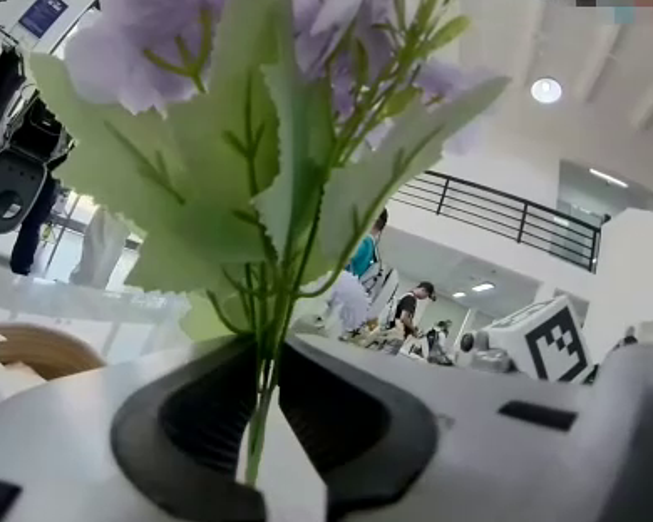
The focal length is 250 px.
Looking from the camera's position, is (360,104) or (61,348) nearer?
(360,104)

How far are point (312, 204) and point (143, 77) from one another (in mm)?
77

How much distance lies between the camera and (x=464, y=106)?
0.271 ft

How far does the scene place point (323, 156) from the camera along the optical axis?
3.16 inches

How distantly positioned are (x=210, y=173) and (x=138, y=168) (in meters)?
0.03

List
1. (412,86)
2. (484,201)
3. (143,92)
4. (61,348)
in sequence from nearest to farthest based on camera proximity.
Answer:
(143,92), (412,86), (61,348), (484,201)

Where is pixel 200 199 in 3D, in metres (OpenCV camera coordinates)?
(-0.042, -0.020, 0.074)

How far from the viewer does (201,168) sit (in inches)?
2.77

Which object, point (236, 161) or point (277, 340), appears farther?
point (277, 340)

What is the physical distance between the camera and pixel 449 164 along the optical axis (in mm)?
4671

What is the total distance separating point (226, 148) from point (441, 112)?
0.08 m

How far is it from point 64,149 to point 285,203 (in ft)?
5.28

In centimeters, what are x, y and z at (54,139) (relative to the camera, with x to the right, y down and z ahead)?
(-140.4, -58.6, 72.9)

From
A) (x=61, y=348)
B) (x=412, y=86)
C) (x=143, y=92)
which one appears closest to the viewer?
(x=143, y=92)

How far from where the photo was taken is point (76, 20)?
37.63 inches

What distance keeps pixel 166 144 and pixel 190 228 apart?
3.0cm

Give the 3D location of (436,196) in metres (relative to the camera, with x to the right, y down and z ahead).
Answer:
(2.093, -1.138, 4.641)

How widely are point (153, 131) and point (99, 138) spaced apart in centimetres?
2.1

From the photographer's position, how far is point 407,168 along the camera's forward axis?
9.0cm

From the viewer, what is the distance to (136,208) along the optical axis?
0.07m

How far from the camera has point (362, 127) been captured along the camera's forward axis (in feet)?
0.27

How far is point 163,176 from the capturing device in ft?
0.22

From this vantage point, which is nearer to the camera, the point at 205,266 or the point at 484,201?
the point at 205,266
